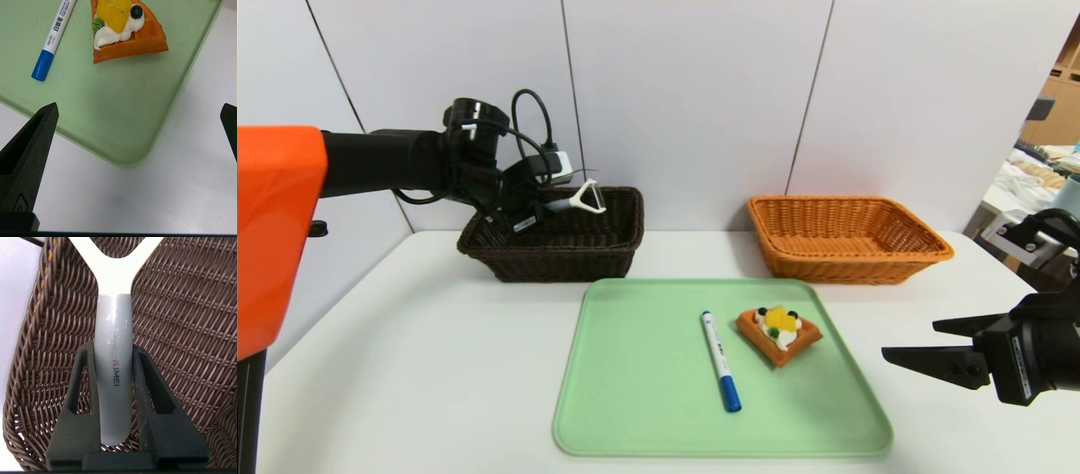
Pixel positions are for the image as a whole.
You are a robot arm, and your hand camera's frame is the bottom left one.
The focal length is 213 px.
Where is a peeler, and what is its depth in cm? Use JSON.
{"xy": [114, 326], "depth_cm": 13.1}
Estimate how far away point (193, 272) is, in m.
0.189
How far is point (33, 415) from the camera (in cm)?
21.3
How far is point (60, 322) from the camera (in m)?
0.188
